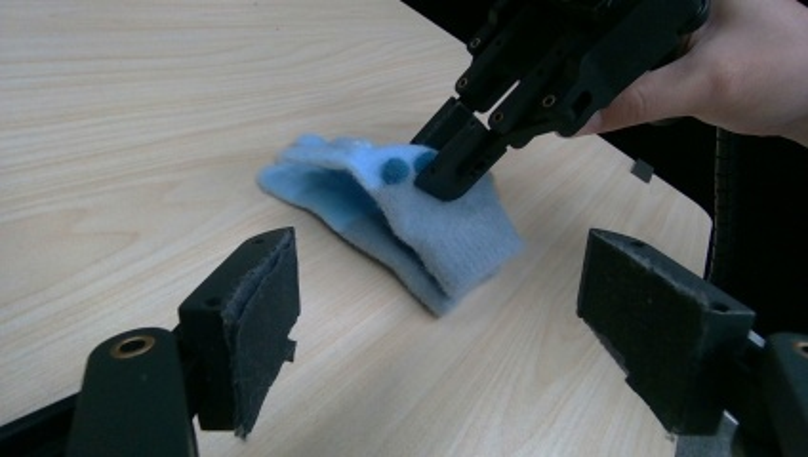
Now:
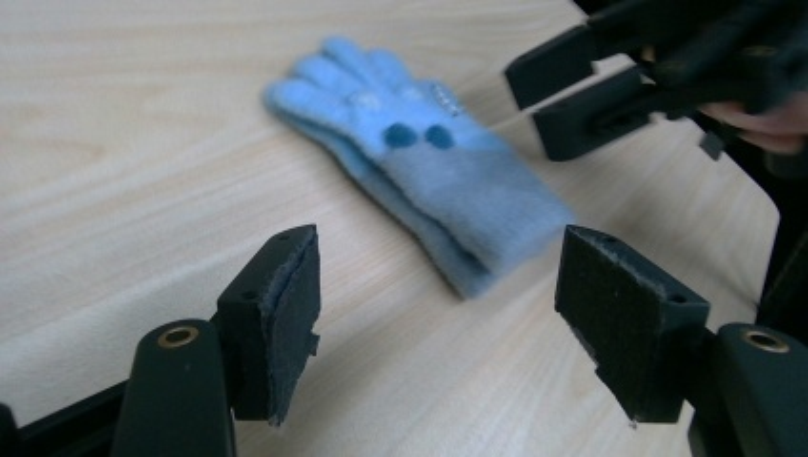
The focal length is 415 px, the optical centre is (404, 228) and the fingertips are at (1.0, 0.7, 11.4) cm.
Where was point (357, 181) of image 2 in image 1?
[339, 234]
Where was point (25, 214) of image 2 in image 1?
[87, 286]
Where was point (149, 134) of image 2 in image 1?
[170, 218]
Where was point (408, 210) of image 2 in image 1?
[386, 247]
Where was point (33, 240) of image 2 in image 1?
[95, 305]
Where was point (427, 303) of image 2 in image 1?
[406, 323]
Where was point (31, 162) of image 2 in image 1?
[86, 249]
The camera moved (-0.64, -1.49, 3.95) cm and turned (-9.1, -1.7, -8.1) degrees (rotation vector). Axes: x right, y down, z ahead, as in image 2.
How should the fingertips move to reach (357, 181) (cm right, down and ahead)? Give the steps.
Match in image 1: (339, 234)
Lens distortion: small
Corrected for the turn = (339, 234) rotated by (9.1, 1.7, 8.1) degrees = (355, 160)
Disparity in y = 160 - 181 = -21 px
Pixels from centre = 160 - 228 = -68 px
Depth = (focal length * move down - pixels from centre * move ahead) / disparity = (415 * (-1.49) - (-68) * 3.95) / (-21) = (-618.35 - (-268.6)) / (-21) = -349.75 / (-21) = 16.7 cm
Right of the camera = (x - centre x) * depth / focal length = (357 - 404) * 16.7 / 415 = -1.9 cm
Down from the camera = (y - centre y) * depth / focal length = (181 - 228) * 16.7 / 415 = -1.9 cm
Offset = (right, down, depth) - fingertips = (-1.9, -1.9, 16.7) - (1.0, 0.7, 11.4) = (-2.9, -2.6, 5.3) cm
Between the fingers? no
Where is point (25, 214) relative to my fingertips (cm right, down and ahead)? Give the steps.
Match in image 1: (87, 286)
Lens distortion: small
Corrected for the turn = (87, 286) rotated by (9.1, 1.7, 8.1) degrees = (106, 176)
Disparity in x = 106 - 25 = 81 px
Pixels from centre = 106 - 404 = -298 px
Depth = (focal length * move right - pixels from centre * move ahead) / disparity = (415 * (-0.64) - (-298) * 3.95) / 81 = (-265.6 - (-1177.1)) / 81 = 911.5 / 81 = 11.3 cm
Right of the camera = (x - centre x) * depth / focal length = (25 - 404) * 11.3 / 415 = -10.3 cm
Down from the camera = (y - centre y) * depth / focal length = (214 - 228) * 11.3 / 415 = -0.4 cm
Offset = (right, down, depth) - fingertips = (-10.3, -0.4, 11.3) - (1.0, 0.7, 11.4) = (-11.3, -1.1, -0.1) cm
Between the fingers? no
